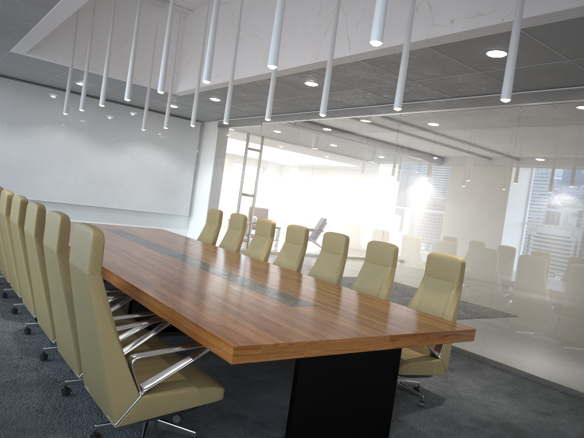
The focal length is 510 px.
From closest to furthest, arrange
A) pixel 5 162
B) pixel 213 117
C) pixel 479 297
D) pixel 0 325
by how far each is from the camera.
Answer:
pixel 0 325 → pixel 479 297 → pixel 5 162 → pixel 213 117

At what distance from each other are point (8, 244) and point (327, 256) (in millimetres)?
3660

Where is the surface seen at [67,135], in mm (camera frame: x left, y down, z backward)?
(5083, -1888, -11427)

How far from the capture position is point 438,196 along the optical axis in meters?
7.32

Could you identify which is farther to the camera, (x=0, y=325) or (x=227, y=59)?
(x=227, y=59)

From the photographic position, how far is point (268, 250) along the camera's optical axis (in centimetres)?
747

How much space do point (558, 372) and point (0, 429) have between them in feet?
18.2

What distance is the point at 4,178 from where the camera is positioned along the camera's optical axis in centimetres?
1078

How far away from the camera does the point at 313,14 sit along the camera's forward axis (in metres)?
6.48

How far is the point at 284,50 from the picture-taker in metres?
6.94

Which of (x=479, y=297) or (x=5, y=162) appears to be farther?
(x=5, y=162)

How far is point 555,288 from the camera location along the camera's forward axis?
5910 mm

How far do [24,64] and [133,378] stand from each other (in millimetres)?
8138

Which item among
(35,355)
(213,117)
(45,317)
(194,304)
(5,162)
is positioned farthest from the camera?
(213,117)

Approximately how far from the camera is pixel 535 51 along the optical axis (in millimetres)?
4941

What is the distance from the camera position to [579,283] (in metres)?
5.70

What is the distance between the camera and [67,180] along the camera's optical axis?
11.5 metres

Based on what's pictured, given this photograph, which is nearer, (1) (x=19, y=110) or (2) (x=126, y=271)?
(2) (x=126, y=271)

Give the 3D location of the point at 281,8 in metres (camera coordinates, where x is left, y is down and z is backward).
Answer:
(0.07, -1.47, -3.52)

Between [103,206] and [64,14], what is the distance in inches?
269

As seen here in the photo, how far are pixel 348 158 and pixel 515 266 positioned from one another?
355cm

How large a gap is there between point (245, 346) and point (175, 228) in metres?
11.1

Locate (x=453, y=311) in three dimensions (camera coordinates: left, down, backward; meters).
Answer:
(-1.58, 0.90, -4.93)
